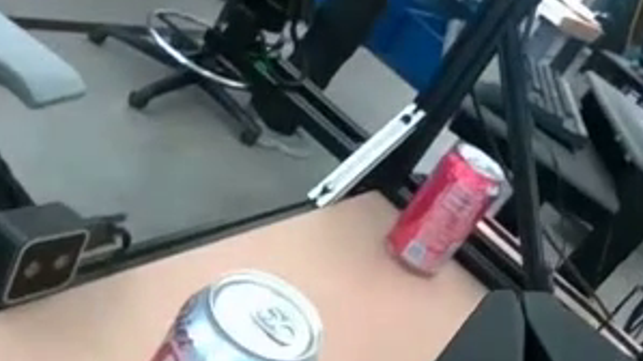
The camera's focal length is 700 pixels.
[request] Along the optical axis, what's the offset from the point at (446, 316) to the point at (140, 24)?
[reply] Approximately 226.5 centimeters
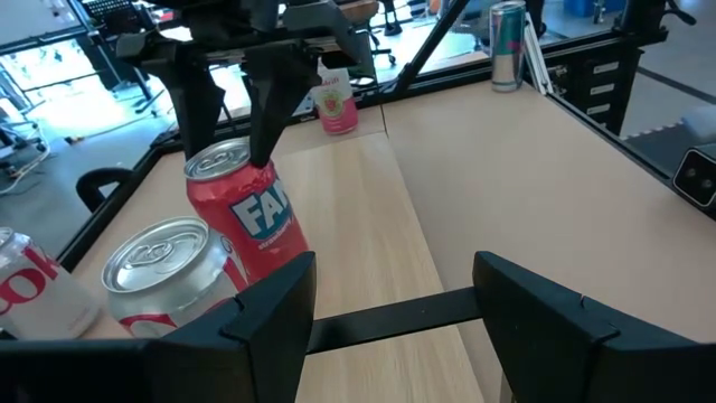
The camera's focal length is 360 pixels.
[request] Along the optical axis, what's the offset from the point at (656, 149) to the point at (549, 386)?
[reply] Approximately -191.3 centimeters
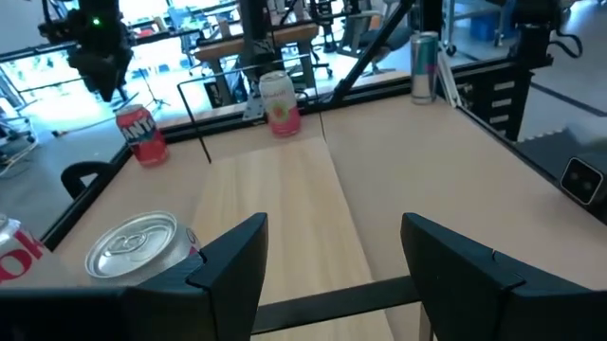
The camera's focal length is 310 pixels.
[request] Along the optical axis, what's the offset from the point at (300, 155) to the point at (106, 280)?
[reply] Approximately -31.2 centimeters
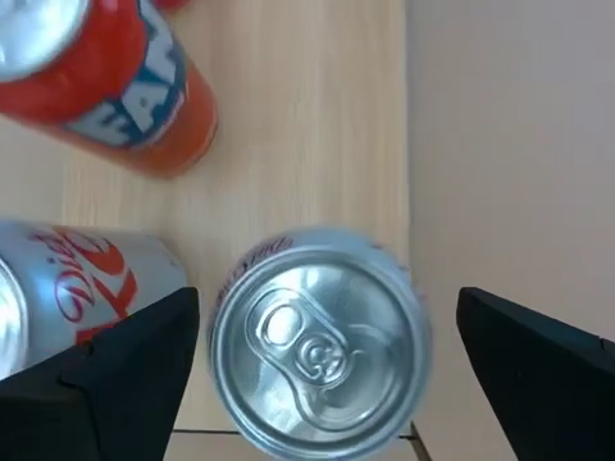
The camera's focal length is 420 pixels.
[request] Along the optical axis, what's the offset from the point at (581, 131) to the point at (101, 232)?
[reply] Approximately -11.5 centimeters
